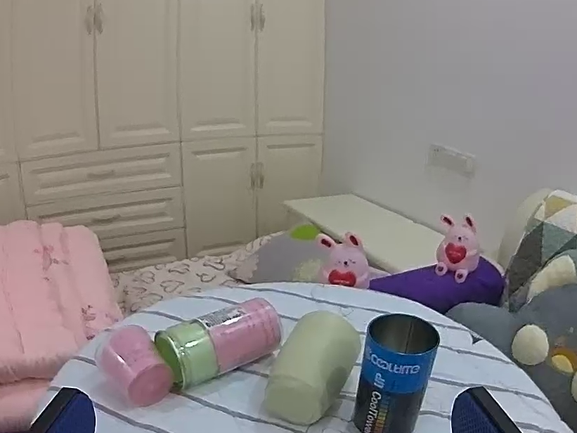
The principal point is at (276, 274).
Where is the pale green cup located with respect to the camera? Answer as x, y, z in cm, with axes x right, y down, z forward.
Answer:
(3.9, 9.3, 39.4)
